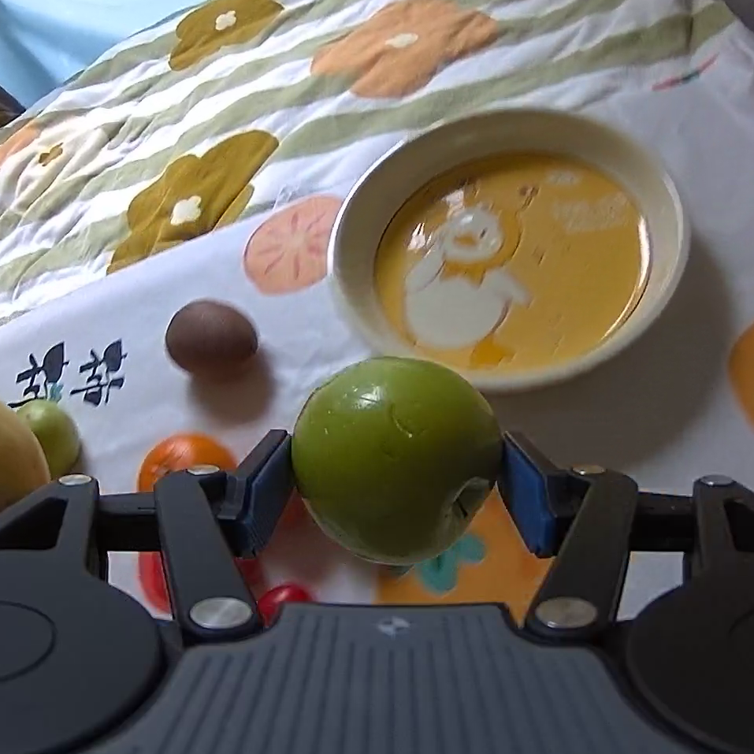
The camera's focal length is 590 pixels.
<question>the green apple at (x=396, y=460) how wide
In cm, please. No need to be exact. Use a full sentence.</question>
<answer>The width across the green apple at (x=396, y=460) works out to 5 cm.</answer>
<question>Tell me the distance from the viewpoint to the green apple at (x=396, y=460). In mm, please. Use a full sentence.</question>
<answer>The estimated depth of the green apple at (x=396, y=460) from the camera is 115 mm.</answer>
